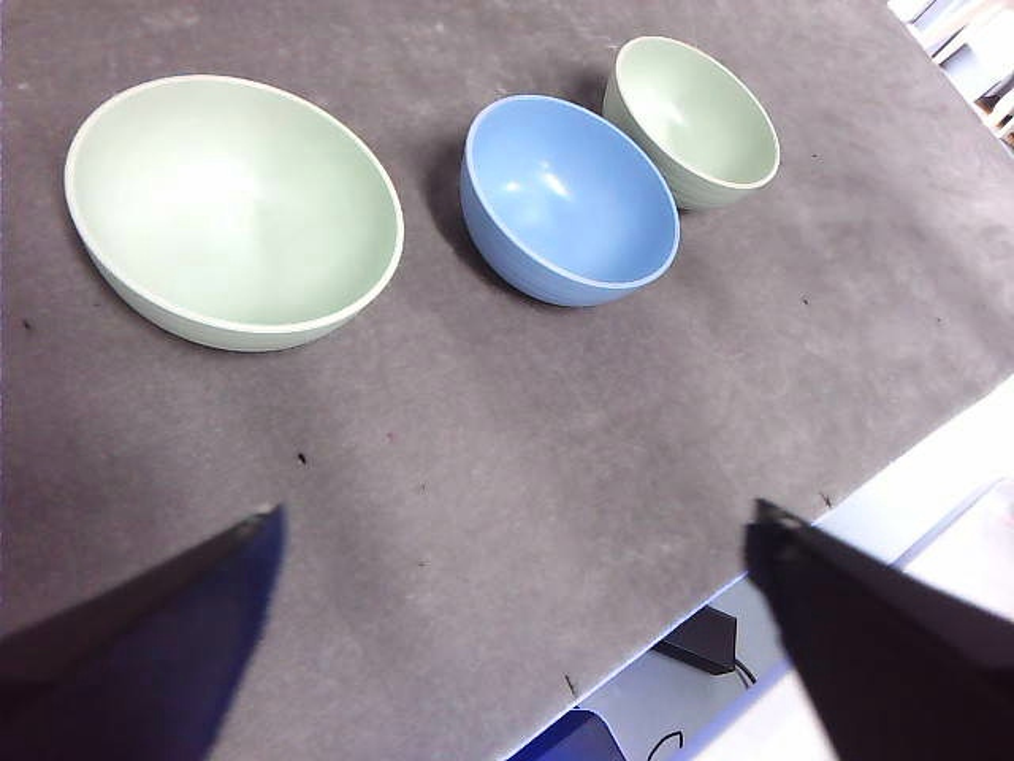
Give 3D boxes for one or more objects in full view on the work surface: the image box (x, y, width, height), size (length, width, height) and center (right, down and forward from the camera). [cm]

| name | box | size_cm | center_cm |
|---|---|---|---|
| light green bowl | [65, 75, 339, 277] | [13.5, 13.3, 5.7] | [-12.2, -6.9, 33.9] |

